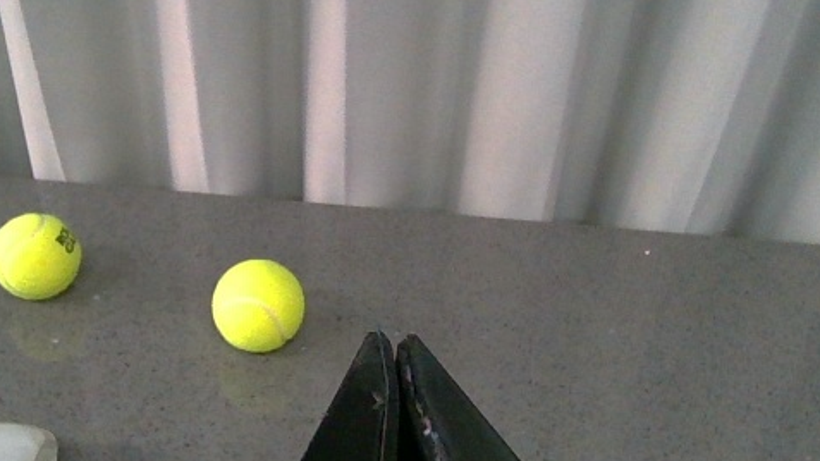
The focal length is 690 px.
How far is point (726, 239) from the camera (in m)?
0.675
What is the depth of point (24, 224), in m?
0.540
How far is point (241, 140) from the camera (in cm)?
69.8
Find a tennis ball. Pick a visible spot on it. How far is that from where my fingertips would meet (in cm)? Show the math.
Where the fingertips would meet: pixel (376, 353), depth ≈ 10.0 cm
Tennis ball: pixel (258, 303), depth ≈ 48.7 cm
Ahead = object depth − fingertip depth = 48.7 − 10.0 = 38.7 cm
Right of the fingertips ≈ -5.3 cm
Down from the fingertips ≈ 5.1 cm
Distance = √(ahead² + right² + down²) = √(38.7² + (-5.3)² + 5.1²) = 39.4 cm
